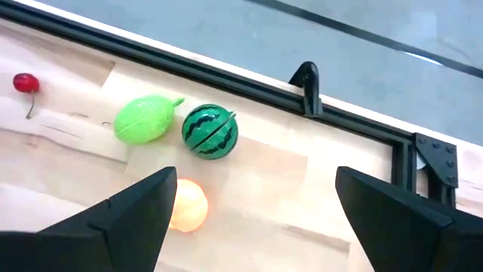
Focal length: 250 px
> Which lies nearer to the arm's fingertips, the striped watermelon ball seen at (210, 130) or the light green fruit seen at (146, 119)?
the striped watermelon ball
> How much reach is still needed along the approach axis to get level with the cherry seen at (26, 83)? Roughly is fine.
19 cm
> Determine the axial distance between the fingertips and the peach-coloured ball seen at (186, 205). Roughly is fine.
11 cm
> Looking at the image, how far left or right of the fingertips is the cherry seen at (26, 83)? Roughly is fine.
left by 26 cm
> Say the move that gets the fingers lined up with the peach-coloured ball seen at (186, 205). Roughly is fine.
left by 6 cm; down by 9 cm
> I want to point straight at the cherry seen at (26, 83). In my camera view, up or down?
up
